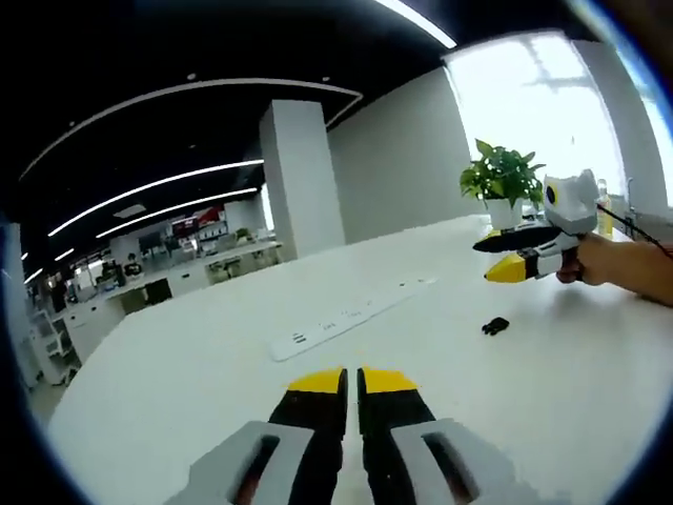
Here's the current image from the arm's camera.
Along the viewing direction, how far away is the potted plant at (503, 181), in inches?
23 in
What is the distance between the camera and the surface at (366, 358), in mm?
209 mm
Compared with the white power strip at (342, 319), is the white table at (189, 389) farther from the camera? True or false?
false
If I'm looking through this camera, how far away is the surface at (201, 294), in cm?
59 cm
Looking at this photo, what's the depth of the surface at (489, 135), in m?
1.68 m
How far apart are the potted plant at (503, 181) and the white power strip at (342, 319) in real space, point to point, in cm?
72 cm
